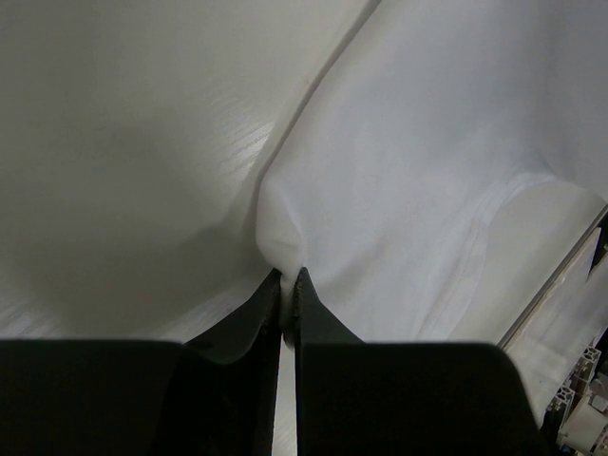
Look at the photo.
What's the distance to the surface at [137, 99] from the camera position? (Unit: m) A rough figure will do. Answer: 0.10 m.
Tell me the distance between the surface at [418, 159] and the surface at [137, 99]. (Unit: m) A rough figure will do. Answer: 0.13 m.
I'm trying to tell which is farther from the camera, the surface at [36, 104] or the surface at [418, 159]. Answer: The surface at [418, 159].
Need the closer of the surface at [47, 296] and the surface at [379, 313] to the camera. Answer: The surface at [47, 296].
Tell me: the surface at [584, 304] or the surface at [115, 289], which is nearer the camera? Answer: The surface at [115, 289].
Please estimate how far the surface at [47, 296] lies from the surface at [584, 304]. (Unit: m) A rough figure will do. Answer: 0.74 m.
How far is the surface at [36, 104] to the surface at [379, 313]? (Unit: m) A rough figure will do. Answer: 0.19 m.
